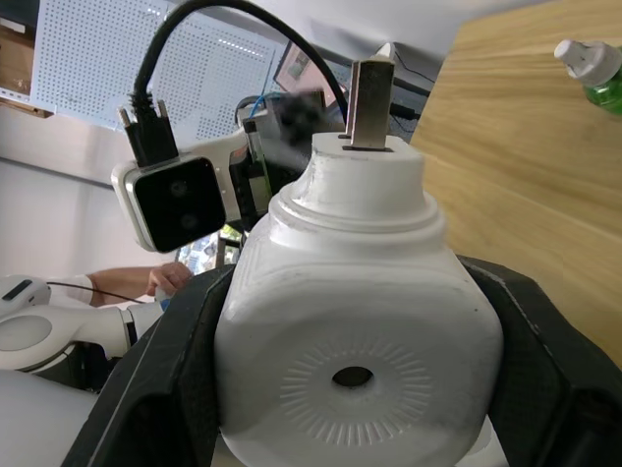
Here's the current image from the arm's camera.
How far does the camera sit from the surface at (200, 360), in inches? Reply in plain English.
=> The z-distance from the camera to the surface at (200, 360) is 2.7 inches.
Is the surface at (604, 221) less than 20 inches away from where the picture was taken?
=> Yep
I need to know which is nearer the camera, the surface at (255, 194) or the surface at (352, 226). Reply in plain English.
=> Of the surface at (255, 194) and the surface at (352, 226), nearest the camera position is the surface at (352, 226).
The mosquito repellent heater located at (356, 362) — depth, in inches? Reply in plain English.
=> The mosquito repellent heater located at (356, 362) sits 2.9 inches from the camera.
